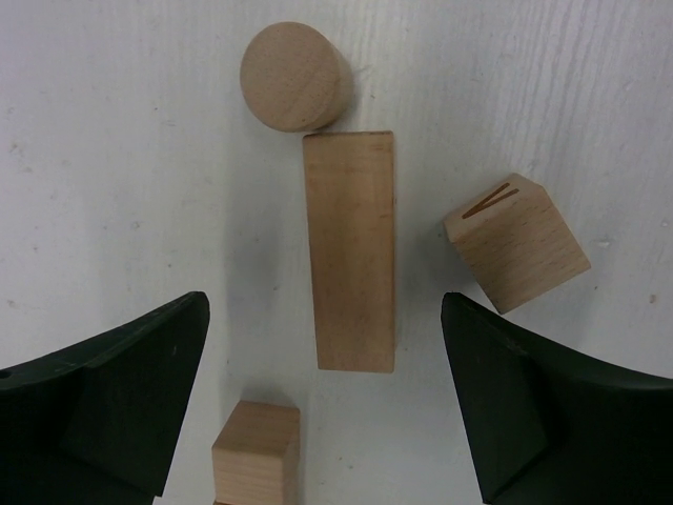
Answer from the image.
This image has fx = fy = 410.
The correct sideways move for the gripper to avoid the small cube @ 256,450 is to the right.
Compared with the small cube @ 256,450, the marked cube @ 515,241 sits to the right in the photo.
The wooden cylinder sits, compared with the marked cube @ 515,241, to the left in the photo.
Increasing the gripper's distance from the long wooden bar requires a lateral move to the left.
Along the image's vertical axis, the wooden cylinder is displaced from the marked cube @ 515,241 in this direction: up.
Considering only the image's vertical axis, the way the wooden cylinder lies from the long wooden bar is up.
